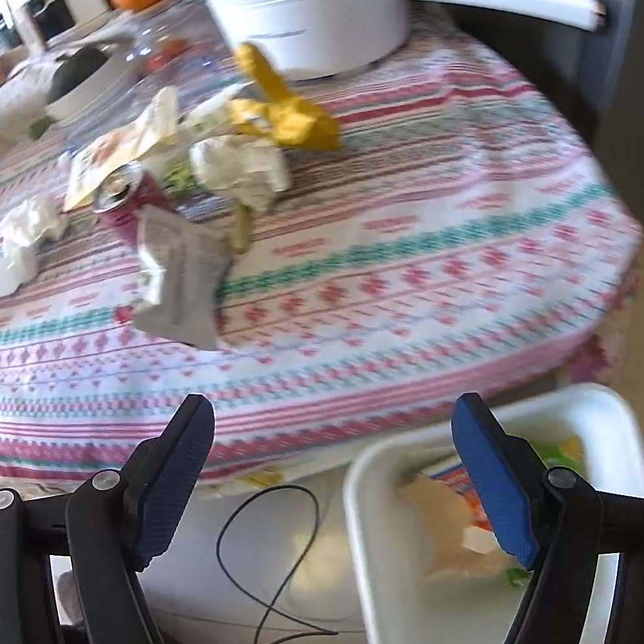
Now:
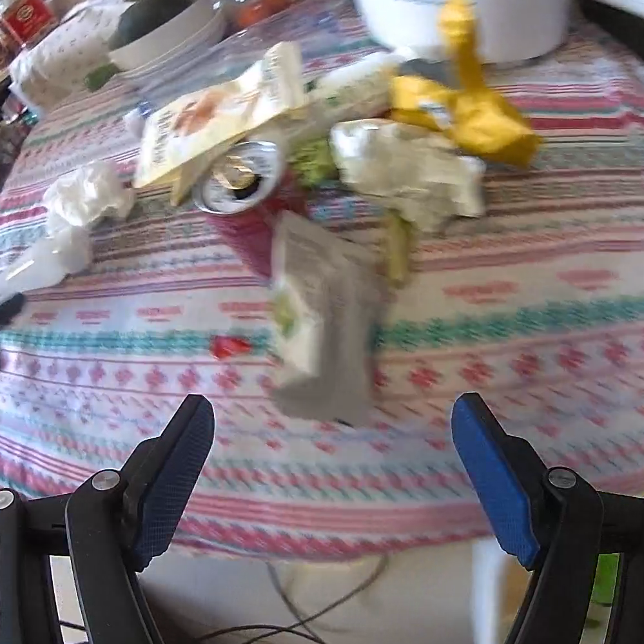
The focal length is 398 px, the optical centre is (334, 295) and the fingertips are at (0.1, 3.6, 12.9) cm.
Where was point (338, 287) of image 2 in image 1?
[182, 251]
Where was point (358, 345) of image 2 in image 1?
[206, 295]
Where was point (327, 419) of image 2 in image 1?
[187, 351]
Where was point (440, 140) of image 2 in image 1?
[264, 142]
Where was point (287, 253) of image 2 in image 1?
[146, 232]
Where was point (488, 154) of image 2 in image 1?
[300, 145]
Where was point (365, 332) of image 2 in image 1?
[212, 287]
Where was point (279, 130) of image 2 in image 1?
[160, 155]
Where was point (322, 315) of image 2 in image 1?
[166, 268]
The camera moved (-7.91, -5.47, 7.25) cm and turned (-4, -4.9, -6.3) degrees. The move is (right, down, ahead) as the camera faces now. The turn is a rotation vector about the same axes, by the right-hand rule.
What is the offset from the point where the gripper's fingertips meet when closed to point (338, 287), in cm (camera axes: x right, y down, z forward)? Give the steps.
Same point in image 1: (182, 251)
Lens distortion: too large to triangulate
Estimated depth: about 19.3 cm
Right of the camera = (x - centre x) * depth / focal length = (338 - 334) * 19.3 / 398 = 0.2 cm
Down from the camera = (y - centre y) * depth / focal length = (287 - 295) * 19.3 / 398 = -0.4 cm
Offset = (right, down, depth) - fingertips = (0.2, -0.4, 19.3) - (0.1, 3.6, 12.9) = (0.1, -4.0, 6.4) cm
Between the fingers? no
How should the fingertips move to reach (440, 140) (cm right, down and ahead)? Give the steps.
Same point in image 1: (264, 142)
Lens distortion: too large to triangulate
Estimated depth: about 21.7 cm
Right of the camera: about 6.3 cm
Down from the camera: about -9.2 cm
Offset = (right, down, depth) - fingertips = (6.3, -9.2, 21.7) - (0.1, 3.6, 12.9) = (6.2, -12.8, 8.8) cm
Between the fingers? no
